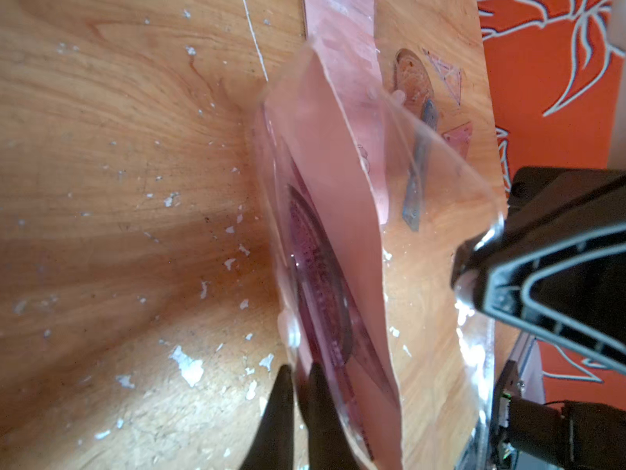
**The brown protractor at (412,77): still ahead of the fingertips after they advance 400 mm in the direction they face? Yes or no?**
No

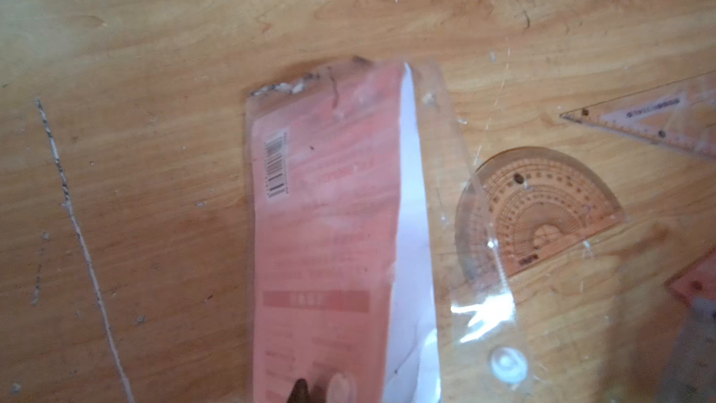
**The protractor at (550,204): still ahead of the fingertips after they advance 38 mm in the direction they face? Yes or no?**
Yes

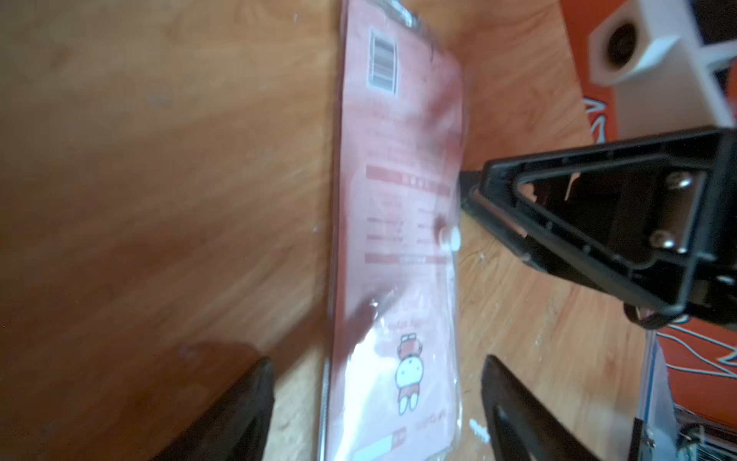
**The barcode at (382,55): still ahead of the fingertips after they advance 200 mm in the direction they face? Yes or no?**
No

